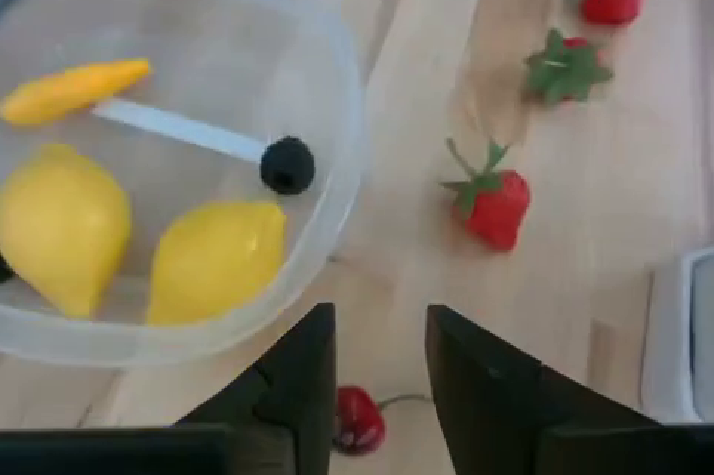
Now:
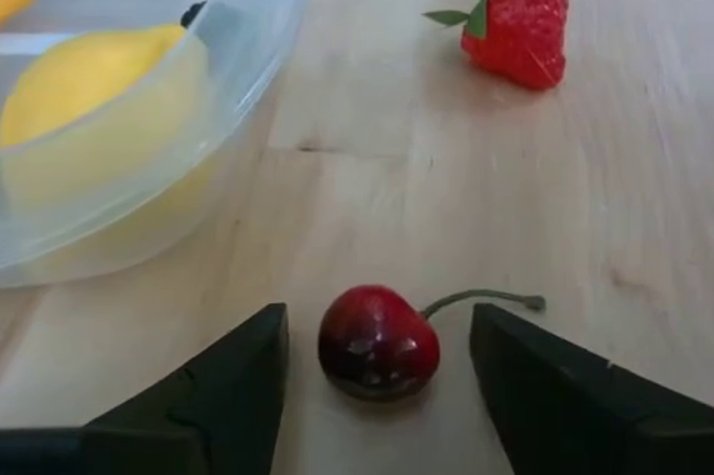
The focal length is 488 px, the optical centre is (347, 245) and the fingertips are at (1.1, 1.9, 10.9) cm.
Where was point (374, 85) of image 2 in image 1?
[388, 215]
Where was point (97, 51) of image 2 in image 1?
[224, 220]
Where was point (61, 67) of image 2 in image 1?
[201, 231]
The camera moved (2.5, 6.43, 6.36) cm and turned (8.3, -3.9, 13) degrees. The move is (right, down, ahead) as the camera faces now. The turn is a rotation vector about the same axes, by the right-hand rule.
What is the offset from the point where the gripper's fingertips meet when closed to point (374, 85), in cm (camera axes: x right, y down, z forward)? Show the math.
In image 1: (388, 215)
Lens distortion: small
With the camera's turn undone = (388, 215) rotated by (-8.3, 3.9, -13) degrees = (422, 273)
Shift in y = 273 − 85 = 188 px
Pixels from centre = 273 − 245 = 28 px
Depth = (focal length × move down − pixels from centre × move ahead) / shift = (488 × 6.43 − 28 × 6.36) / 188 = (3137.84 − 178.08) / 188 = 2959.76 / 188 = 15.7 cm
Right of the camera = (x − centre x) × depth / focal length = (374 − 347) × 15.7 / 488 = 0.9 cm
Down from the camera = (y − centre y) × depth / focal length = (85 − 245) × 15.7 / 488 = -5.1 cm
From the fingertips = (right, down, depth) − fingertips = (0.9, -5.1, 15.7) − (1.1, 1.9, 10.9) = (-0.2, -7.0, 4.8) cm
Between the fingers? no
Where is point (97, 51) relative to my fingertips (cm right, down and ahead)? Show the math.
In image 1: (224, 220)
Lens distortion: small
With the camera's turn undone = (224, 220) rotated by (-8.3, 3.9, -13) degrees = (263, 315)
Shift in y = 315 − 51 = 264 px
Pixels from centre = 315 − 245 = 70 px
Depth = (focal length × move down − pixels from centre × move ahead) / shift = (488 × 6.43 − 70 × 6.36) / 264 = (3137.84 − 445.2) / 264 = 2692.64 / 264 = 10.2 cm
Right of the camera = (x − centre x) × depth / focal length = (97 − 347) × 10.2 / 488 = -5.2 cm
Down from the camera = (y − centre y) × depth / focal length = (51 − 245) × 10.2 / 488 = -4.1 cm
From the fingertips = (right, down, depth) − fingertips = (-5.2, -4.1, 10.2) − (1.1, 1.9, 10.9) = (-6.3, -6.0, -0.7) cm
Between the fingers? no
